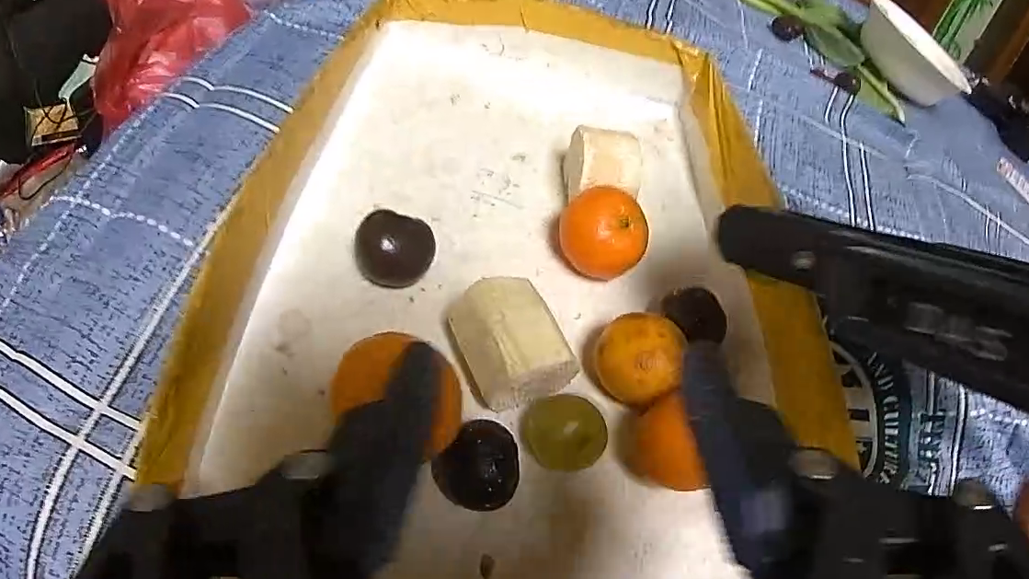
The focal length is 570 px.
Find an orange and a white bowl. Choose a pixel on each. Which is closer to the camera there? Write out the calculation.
Orange: pixel (601, 227), depth ~ 21.2 cm
White bowl: pixel (913, 61), depth ~ 45.1 cm
Compare the depths: 21.2 < 45.1
Answer: orange
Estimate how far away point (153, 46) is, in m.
0.488
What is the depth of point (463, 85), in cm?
29.1
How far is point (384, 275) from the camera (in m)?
0.186
